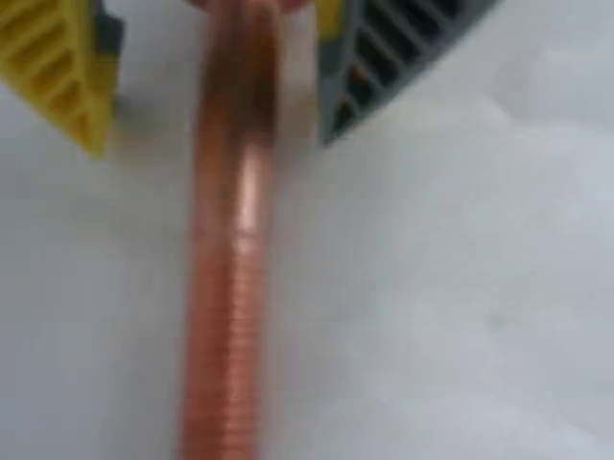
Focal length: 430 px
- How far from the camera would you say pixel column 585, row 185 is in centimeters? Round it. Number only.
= 13
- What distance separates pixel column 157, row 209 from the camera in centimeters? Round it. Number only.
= 13
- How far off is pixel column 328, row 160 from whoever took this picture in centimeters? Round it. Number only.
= 13
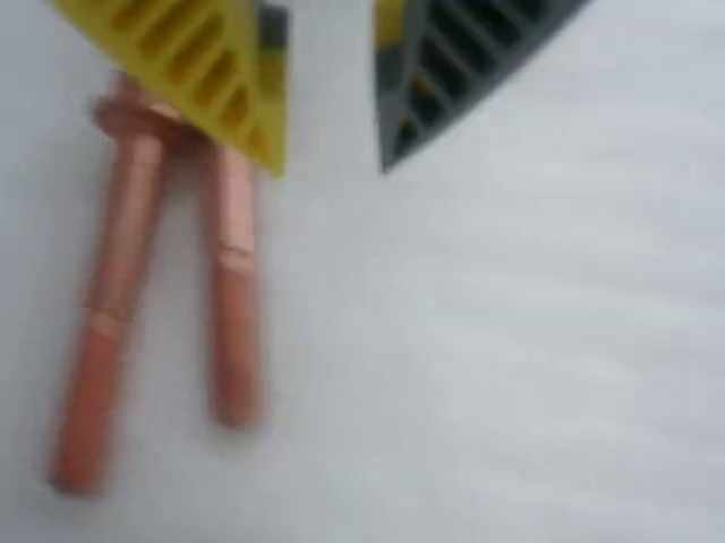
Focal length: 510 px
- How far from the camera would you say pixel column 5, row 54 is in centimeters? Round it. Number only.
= 18
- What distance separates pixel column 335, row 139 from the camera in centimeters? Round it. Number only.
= 19
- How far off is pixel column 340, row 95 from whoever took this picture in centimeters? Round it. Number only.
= 19
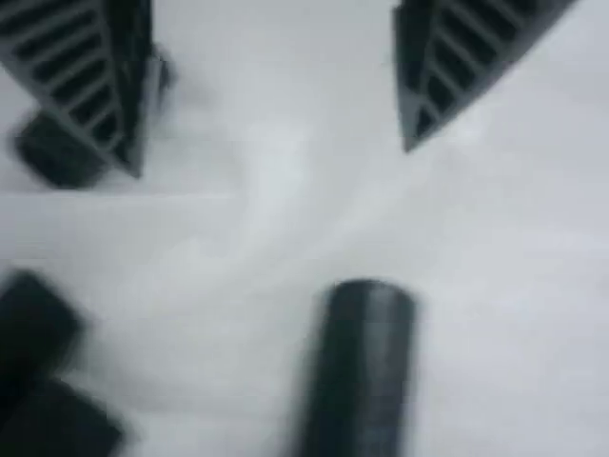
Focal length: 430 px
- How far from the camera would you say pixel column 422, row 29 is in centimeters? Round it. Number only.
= 7
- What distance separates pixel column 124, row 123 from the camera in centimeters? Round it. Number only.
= 9
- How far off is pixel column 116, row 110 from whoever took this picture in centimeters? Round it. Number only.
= 8
